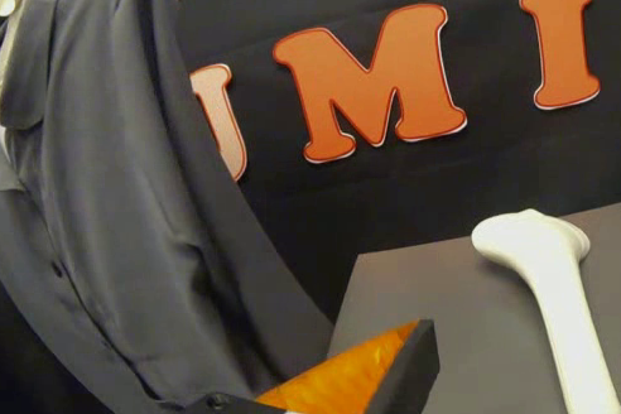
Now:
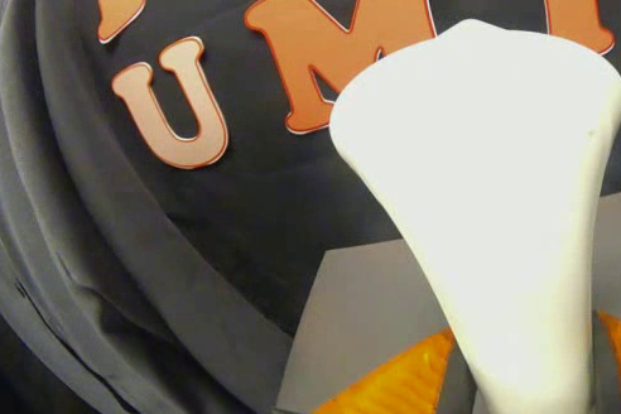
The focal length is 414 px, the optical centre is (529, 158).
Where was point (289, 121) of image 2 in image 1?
[307, 151]
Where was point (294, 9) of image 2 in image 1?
[320, 47]
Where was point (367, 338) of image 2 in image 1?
[407, 314]
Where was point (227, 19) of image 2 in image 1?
[256, 51]
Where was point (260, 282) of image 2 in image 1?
hidden
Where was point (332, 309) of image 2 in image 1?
[371, 296]
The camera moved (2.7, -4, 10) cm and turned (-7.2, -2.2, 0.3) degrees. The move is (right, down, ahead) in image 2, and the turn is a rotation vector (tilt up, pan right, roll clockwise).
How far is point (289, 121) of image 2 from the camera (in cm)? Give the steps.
Same point in image 1: (307, 151)
Lens distortion: too large to triangulate
Depth by eye ≈ 74.9 cm
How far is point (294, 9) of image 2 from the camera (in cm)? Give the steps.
Same point in image 1: (320, 47)
Lens distortion: too large to triangulate
Depth by eye ≈ 64.9 cm
